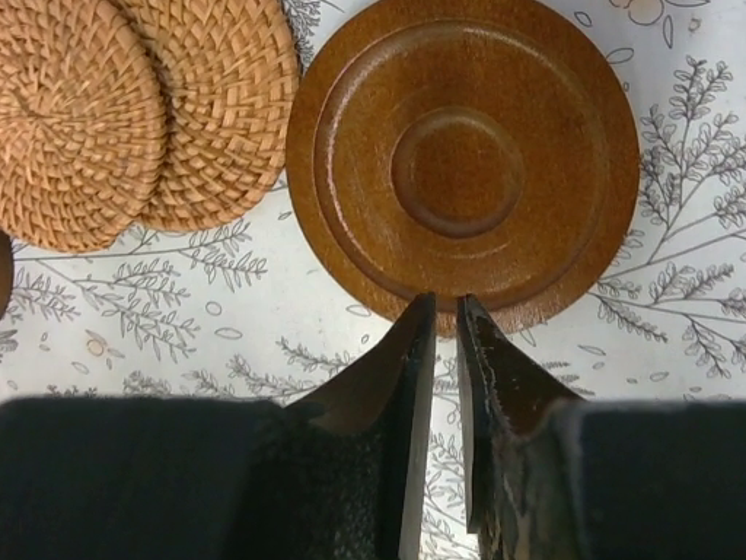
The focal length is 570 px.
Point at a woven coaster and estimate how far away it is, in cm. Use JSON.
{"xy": [69, 98], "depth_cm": 18.9}
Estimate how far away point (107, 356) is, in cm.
23.5
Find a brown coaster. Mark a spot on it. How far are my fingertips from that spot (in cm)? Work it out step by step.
Where the fingertips would meet: pixel (445, 308), depth ≈ 14.9 cm
Brown coaster: pixel (464, 146), depth ≈ 17.4 cm
Forward = object depth − fingertip depth = 17.4 − 14.9 = 2.5 cm
Right of the fingertips ≈ 0.6 cm
Down from the fingertips ≈ -4.6 cm
Distance = √(forward² + right² + down²) = √(2.5² + 0.6² + (-4.6)²) = 5.3 cm
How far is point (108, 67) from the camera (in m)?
0.182
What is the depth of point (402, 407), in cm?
7.7
